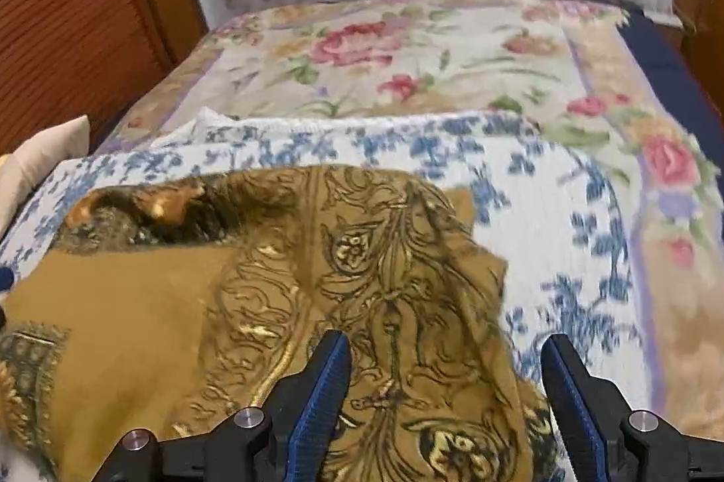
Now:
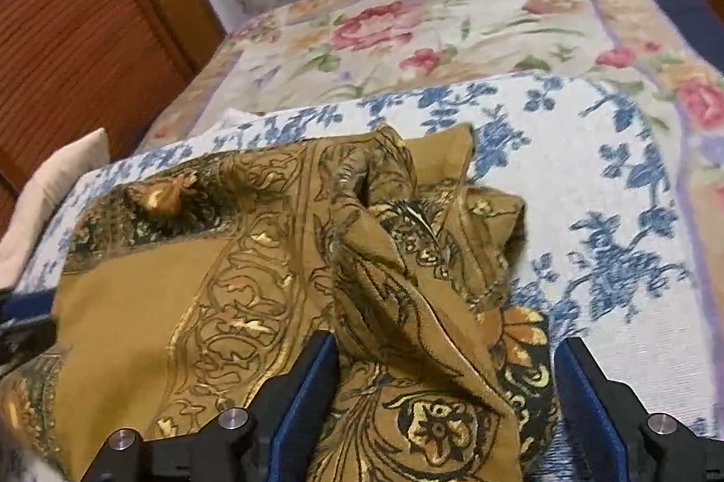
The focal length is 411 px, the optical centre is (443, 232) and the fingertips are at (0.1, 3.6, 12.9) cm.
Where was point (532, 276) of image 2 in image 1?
[506, 326]
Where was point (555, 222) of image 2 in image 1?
[528, 281]
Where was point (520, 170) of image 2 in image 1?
[500, 229]
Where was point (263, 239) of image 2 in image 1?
[269, 252]
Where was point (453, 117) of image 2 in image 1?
[442, 170]
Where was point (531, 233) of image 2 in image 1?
[507, 288]
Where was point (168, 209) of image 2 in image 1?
[174, 219]
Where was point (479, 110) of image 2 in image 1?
[466, 167]
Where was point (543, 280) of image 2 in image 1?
[515, 331]
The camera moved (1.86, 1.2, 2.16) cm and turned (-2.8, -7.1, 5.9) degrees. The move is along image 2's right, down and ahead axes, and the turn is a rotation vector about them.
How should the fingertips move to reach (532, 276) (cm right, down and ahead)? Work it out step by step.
In image 1: (506, 326)
Lens distortion: small
Corrected for the turn = (506, 326) rotated by (2.8, 7.1, -5.9) degrees = (567, 298)
Shift in x = 567 − 532 = 35 px
Pixels from centre = 567 − 443 = 124 px
Depth = (focal length × move right − pixels from centre × move ahead) / shift = (411 × 1.86 − 124 × 2.16) / 35 = (764.46 − 267.84) / 35 = 496.62 / 35 = 14.2 cm
Right of the camera = (x − centre x) × depth / focal length = (532 − 443) × 14.2 / 411 = 3.1 cm
Down from the camera = (y − centre y) × depth / focal length = (276 − 232) × 14.2 / 411 = 1.5 cm
From the fingertips = (right, down, depth) − fingertips = (3.1, 1.5, 14.2) − (0.1, 3.6, 12.9) = (3.0, -2.1, 1.3) cm
Would the fingertips close on that exact spot? no
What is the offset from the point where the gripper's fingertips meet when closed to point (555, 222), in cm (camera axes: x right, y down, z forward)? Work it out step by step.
In image 1: (528, 281)
Lens distortion: small
Corrected for the turn = (528, 281) rotated by (2.8, 7.1, -5.9) degrees = (586, 250)
Shift in x = 586 − 555 = 31 px
Pixels from centre = 586 − 443 = 143 px
Depth = (focal length × move right − pixels from centre × move ahead) / shift = (411 × 1.86 − 143 × 2.16) / 31 = (764.46 − 308.88) / 31 = 455.58 / 31 = 14.7 cm
Right of the camera = (x − centre x) × depth / focal length = (555 − 443) × 14.7 / 411 = 4.0 cm
Down from the camera = (y − centre y) × depth / focal length = (222 − 232) × 14.7 / 411 = -0.4 cm
From the fingertips = (right, down, depth) − fingertips = (4.0, -0.4, 14.7) − (0.1, 3.6, 12.9) = (3.9, -4.0, 1.8) cm
Would the fingertips close on that exact spot? no
